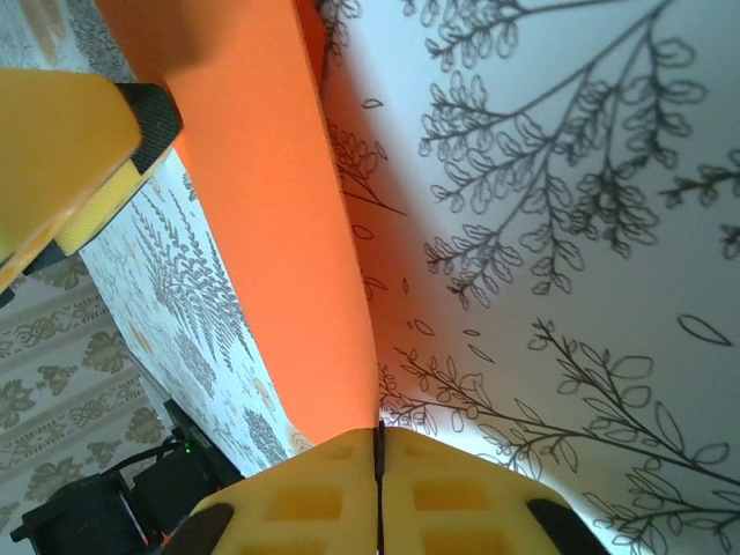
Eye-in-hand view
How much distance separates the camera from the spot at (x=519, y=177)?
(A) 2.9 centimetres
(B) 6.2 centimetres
B

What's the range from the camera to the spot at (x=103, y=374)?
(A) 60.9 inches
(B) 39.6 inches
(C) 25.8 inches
C

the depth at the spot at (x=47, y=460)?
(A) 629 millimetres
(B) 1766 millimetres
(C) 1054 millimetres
A

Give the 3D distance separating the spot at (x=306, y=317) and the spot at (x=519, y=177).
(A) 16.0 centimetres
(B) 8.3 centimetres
B

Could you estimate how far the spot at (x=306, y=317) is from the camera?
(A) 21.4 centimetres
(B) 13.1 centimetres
B

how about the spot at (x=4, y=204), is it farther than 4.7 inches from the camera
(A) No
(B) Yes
A

